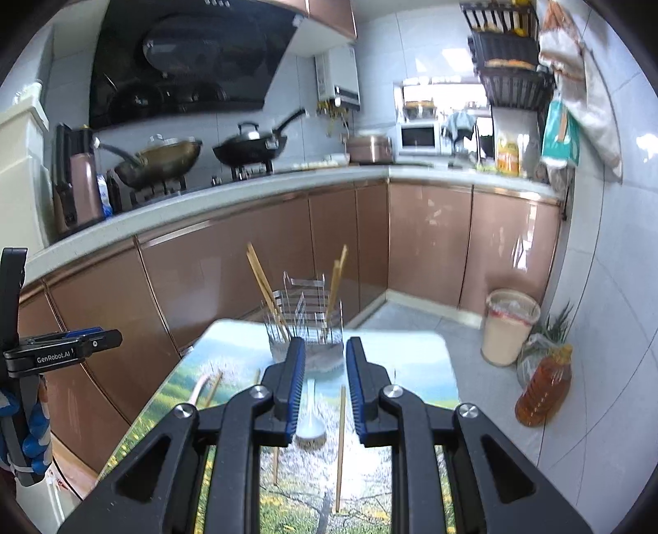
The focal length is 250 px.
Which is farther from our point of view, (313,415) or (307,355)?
(307,355)

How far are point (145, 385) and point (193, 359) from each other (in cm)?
19.9

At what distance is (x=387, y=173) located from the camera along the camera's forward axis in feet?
3.854

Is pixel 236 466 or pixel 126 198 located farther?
pixel 126 198

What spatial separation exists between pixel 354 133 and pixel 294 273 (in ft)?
4.675

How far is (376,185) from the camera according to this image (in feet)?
3.730

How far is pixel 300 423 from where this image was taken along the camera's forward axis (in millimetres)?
356

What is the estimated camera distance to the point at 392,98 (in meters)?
1.445

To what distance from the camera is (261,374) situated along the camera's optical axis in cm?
47.0

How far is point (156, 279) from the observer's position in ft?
1.633

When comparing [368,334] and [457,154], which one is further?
[457,154]

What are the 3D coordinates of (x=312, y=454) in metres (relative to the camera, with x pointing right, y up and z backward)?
(-0.019, -0.266, -0.309)

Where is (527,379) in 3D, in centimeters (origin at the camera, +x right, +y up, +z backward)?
(82.5, -42.0, -71.8)

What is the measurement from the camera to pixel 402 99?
143.9cm

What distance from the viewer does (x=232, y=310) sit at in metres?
0.692

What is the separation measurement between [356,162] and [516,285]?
1215 mm

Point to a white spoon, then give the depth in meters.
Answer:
(311, 421), 0.357 meters

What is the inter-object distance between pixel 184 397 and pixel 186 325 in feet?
0.741
